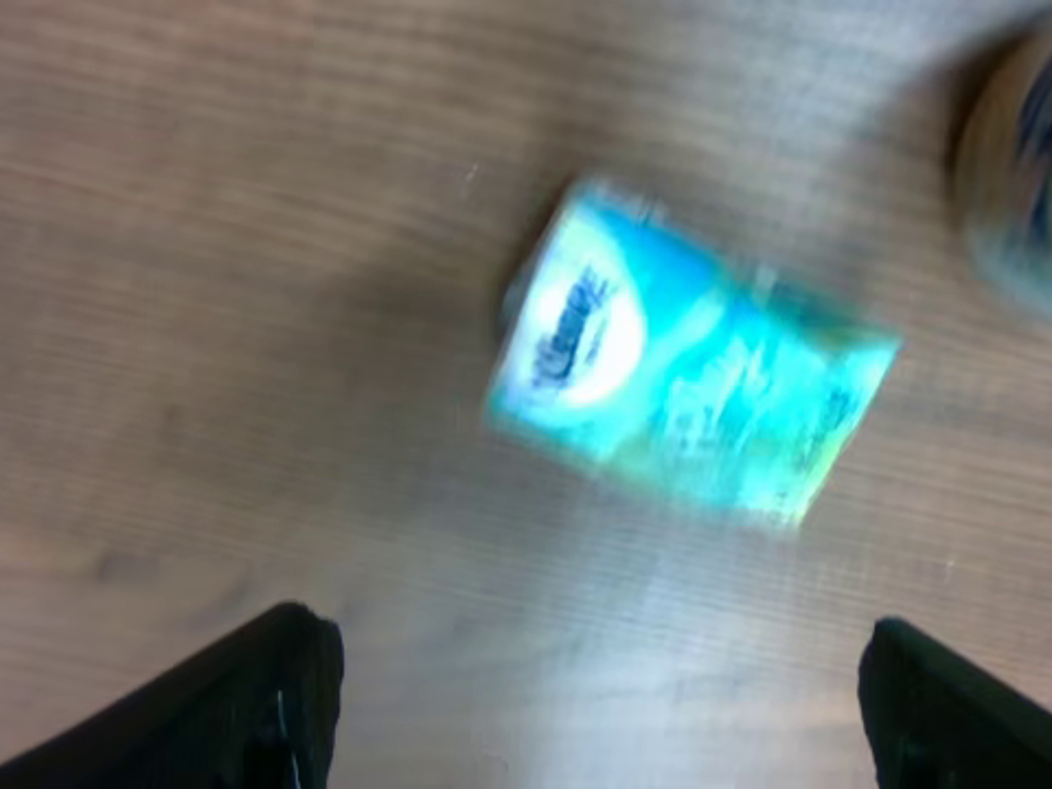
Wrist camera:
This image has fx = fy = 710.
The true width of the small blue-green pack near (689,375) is 50 millimeters.
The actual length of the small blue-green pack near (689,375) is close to 73 millimeters.
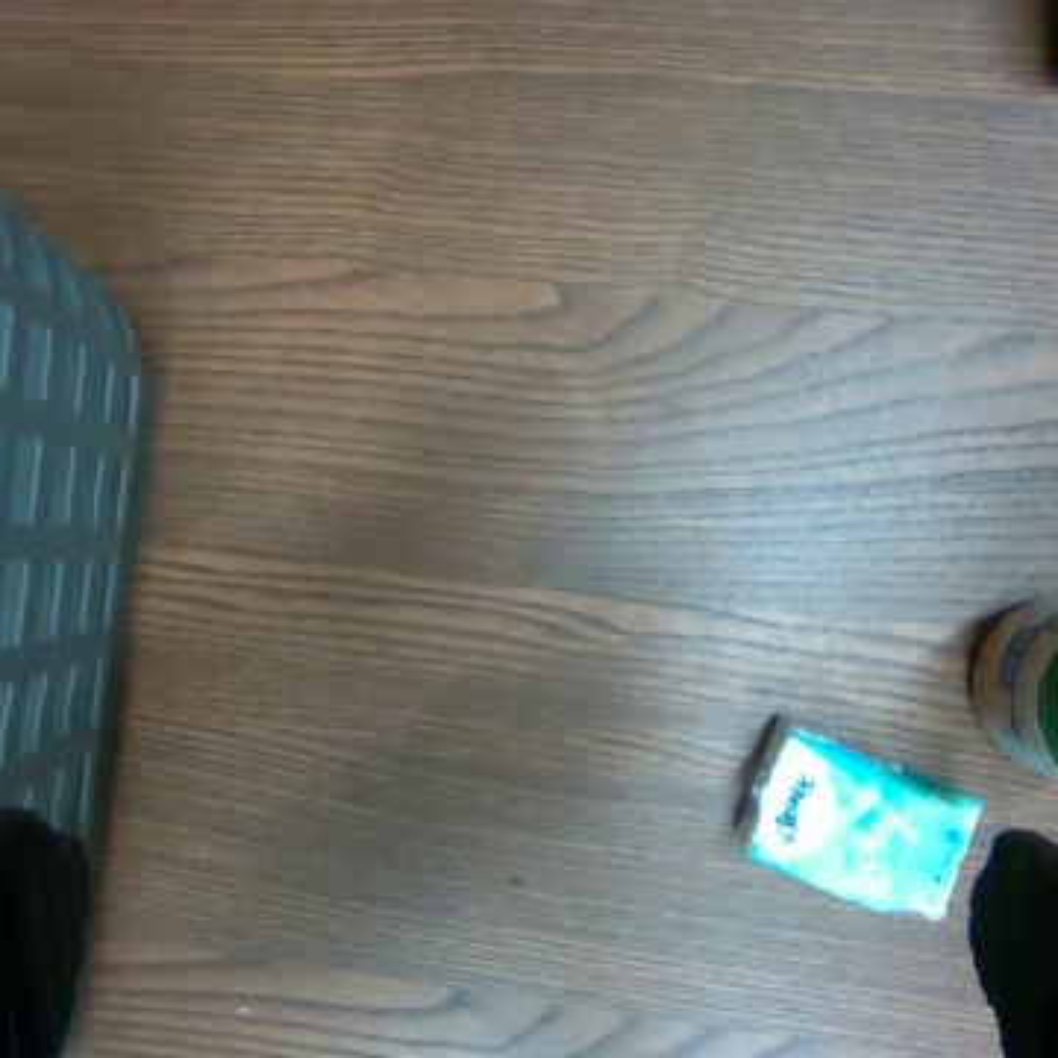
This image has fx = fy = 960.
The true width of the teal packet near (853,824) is 50 millimeters.
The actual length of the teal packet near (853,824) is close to 78 millimeters.
